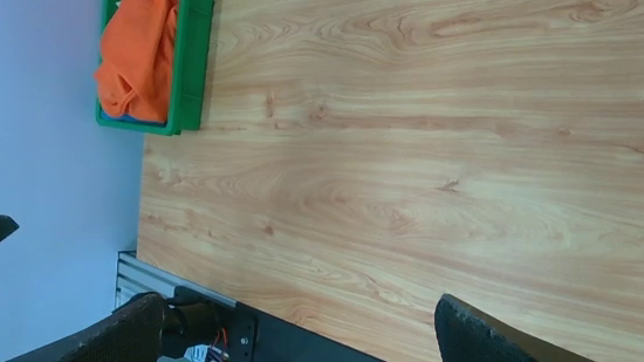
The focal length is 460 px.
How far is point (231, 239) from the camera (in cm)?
68.5
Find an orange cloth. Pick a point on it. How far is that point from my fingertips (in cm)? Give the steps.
Where the fingertips would meet: at (299, 302), depth ≈ 14.9 cm
Orange cloth: at (135, 73), depth ≈ 66.3 cm
Forward = object depth - fingertip depth = 66.3 - 14.9 = 51.4 cm
Right of the fingertips ≈ -24.5 cm
Down from the fingertips ≈ -26.6 cm
Distance = √(forward² + right² + down²) = √(51.4² + (-24.5)² + (-26.6)²) = 62.8 cm
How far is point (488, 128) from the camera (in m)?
0.431
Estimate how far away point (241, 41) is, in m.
0.653
